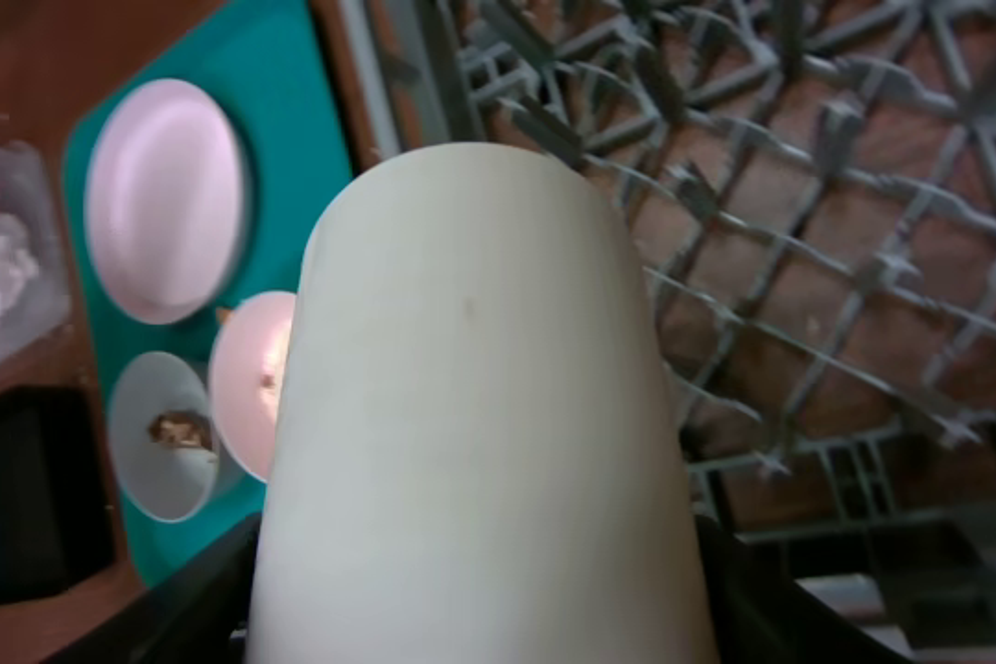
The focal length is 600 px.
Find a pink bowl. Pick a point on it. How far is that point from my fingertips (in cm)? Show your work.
Where the fingertips would meet: at (475, 549), depth ≈ 9.5 cm
Pink bowl: at (253, 332), depth ≈ 39.3 cm
Forward = object depth − fingertip depth = 39.3 − 9.5 = 29.8 cm
Right of the fingertips ≈ -14.6 cm
Down from the fingertips ≈ -3.3 cm
Distance = √(forward² + right² + down²) = √(29.8² + (-14.6)² + (-3.3)²) = 33.3 cm
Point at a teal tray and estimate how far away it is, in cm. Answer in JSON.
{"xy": [246, 56], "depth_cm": 43.9}
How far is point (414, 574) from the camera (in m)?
0.067
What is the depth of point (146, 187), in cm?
48.8
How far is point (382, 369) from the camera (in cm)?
8.0
